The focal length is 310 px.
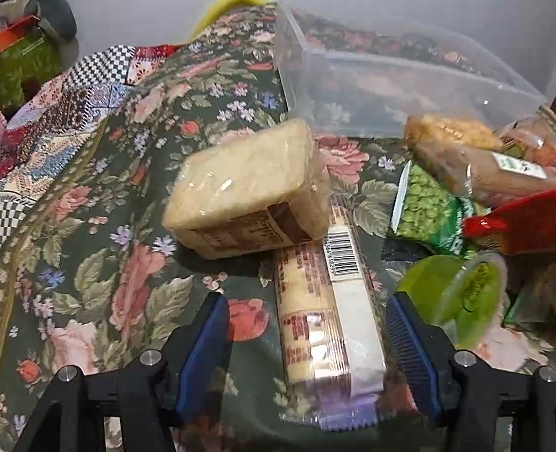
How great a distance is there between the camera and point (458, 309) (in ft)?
0.35

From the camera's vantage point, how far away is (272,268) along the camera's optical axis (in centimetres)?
15.6

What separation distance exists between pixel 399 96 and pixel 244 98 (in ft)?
0.44

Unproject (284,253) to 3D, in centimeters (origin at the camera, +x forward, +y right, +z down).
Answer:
(14.6, 0.3, 1.3)

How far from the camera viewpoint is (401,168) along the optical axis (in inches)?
8.24

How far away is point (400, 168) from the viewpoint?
0.687 ft

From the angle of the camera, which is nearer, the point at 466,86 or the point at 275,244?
the point at 275,244

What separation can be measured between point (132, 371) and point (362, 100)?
211 mm

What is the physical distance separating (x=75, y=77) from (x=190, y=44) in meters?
0.53

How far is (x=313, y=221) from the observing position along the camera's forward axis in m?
0.13

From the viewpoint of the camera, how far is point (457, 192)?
0.16 meters

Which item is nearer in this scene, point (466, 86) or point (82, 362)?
point (82, 362)

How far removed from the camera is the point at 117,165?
0.28 meters

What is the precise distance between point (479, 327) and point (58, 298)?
0.854 feet

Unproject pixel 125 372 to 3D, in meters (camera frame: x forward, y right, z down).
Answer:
(0.069, -0.042, 0.040)

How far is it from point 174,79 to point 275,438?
1.141ft

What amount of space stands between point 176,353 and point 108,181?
0.24m

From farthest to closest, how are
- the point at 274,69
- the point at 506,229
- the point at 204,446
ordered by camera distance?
the point at 274,69 > the point at 506,229 > the point at 204,446

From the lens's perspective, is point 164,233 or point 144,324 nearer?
point 144,324

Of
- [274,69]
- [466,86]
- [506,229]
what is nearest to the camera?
[506,229]

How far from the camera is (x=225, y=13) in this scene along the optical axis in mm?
1155

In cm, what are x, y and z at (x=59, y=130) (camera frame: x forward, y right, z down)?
(56.7, -52.8, -21.7)

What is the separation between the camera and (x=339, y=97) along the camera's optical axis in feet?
0.65
